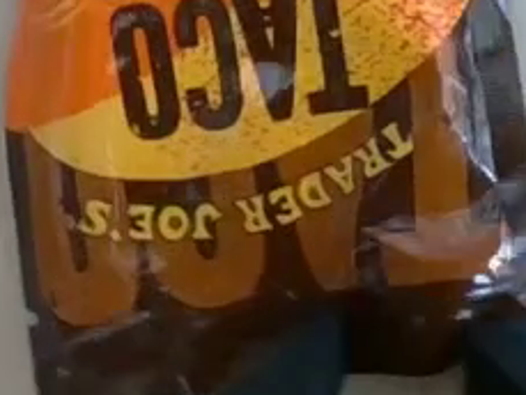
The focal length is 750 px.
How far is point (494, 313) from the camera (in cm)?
8.7
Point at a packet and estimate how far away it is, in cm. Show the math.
Pixel: (272, 171)
Edge pixels: (7, 126), (514, 73)
Span in pixels = sqrt((514 - 7)^2 + (126 - 73)^2) = 510 px
Actual span: about 6.2 cm
Depth = focal length * actual span / span in pixels = 750 * 6.2 / 510 = 9.1 cm
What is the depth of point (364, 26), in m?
0.088
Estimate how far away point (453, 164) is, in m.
0.087
